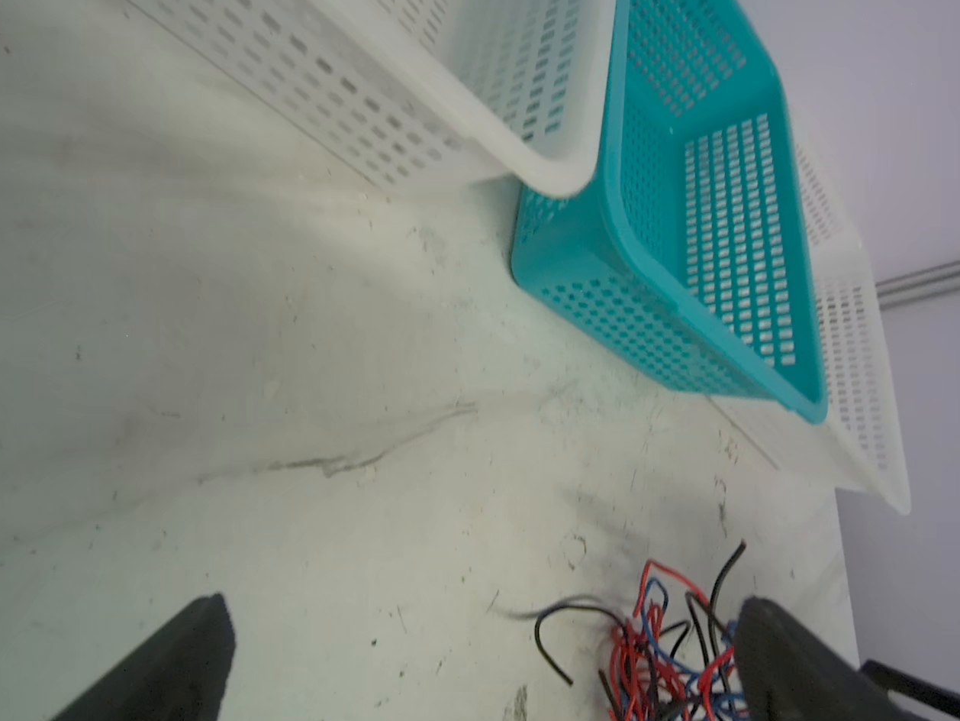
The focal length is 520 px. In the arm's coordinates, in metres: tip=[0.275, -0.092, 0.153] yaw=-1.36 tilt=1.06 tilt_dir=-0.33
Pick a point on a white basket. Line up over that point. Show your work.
White basket: at (413, 90)
Spot straight below the gripper: (228, 601)
Offset right in the picture ≈ -0.003 m
Offset up in the picture ≈ 0.144 m
Picture right, in the arm's axes = (cos(yaw), sin(yaw)) = (cos(-1.36), sin(-1.36)) = (0.209, -0.978)
Picture up, in the arm's axes = (-sin(yaw), cos(yaw)) = (0.978, 0.209)
Move = offset right × picture right + offset up × picture up = -0.003 × (0.209, -0.978) + 0.144 × (0.978, 0.209) = (0.140, 0.033) m
Goal = tip + move = (0.275, -0.092) + (0.140, 0.033) = (0.415, -0.059) m
Length of the move = √(0.140² + 0.033²) = 0.144 m
Lined up before moving (within 0.02 m)? 0.144 ≥ 0.02, so no
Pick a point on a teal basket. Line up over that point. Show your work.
Teal basket: at (626, 250)
Spot straight below the gripper: (228, 601)
Offset right in the picture ≈ 0.109 m
Offset up in the picture ≈ 0.131 m
Picture right, in the arm's axes = (cos(yaw), sin(yaw)) = (cos(-1.36), sin(-1.36)) = (0.209, -0.978)
Picture up, in the arm's axes = (-sin(yaw), cos(yaw)) = (0.978, 0.209)
Move = offset right × picture right + offset up × picture up = 0.109 × (0.209, -0.978) + 0.131 × (0.978, 0.209) = (0.151, -0.079) m
Goal = tip + move = (0.275, -0.092) + (0.151, -0.079) = (0.426, -0.171) m
Length of the move = √(0.151² + (-0.079)²) = 0.170 m
Lined up before moving (within 0.02 m)? 0.170 ≥ 0.02, so no
